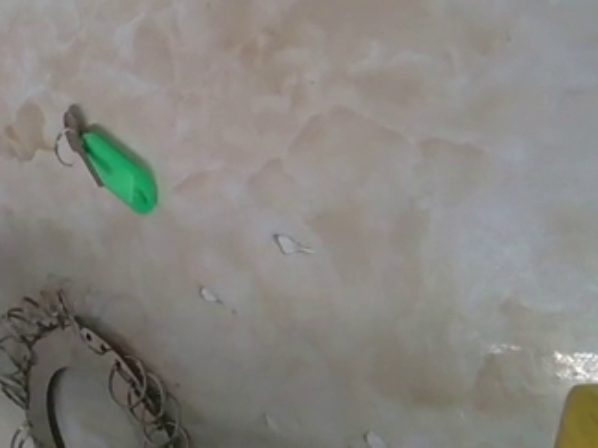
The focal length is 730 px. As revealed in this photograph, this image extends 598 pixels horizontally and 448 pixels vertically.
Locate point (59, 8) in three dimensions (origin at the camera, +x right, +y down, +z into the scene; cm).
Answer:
(-10.2, -9.2, 29.5)

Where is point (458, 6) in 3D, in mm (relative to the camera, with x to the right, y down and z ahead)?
(42, -57, 193)

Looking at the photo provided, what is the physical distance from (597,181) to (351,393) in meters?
0.114

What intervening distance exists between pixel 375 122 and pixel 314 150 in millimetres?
26

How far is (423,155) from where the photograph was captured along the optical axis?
8.41 inches

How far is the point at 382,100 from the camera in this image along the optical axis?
0.707 feet

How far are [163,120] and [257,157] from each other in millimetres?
48

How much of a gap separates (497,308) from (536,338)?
12mm

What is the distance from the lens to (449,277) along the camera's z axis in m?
0.221

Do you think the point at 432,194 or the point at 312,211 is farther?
the point at 312,211

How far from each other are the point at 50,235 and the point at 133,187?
85mm

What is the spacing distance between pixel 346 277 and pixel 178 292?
8.8cm

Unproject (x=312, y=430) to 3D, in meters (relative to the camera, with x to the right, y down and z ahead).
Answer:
(0.004, 0.075, 0.278)

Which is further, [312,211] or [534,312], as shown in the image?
[312,211]

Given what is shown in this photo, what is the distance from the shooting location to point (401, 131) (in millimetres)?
215

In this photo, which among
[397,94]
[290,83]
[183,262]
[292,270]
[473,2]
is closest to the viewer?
[473,2]

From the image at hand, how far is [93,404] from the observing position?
377 mm

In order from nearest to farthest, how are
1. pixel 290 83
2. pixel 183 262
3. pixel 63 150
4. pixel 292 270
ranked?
pixel 290 83, pixel 292 270, pixel 183 262, pixel 63 150

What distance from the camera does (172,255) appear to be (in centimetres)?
29.8

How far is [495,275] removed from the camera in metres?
0.212

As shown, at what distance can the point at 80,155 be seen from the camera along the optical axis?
0.317 meters

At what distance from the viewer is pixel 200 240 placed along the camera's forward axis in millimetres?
284

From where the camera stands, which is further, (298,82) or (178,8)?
(178,8)
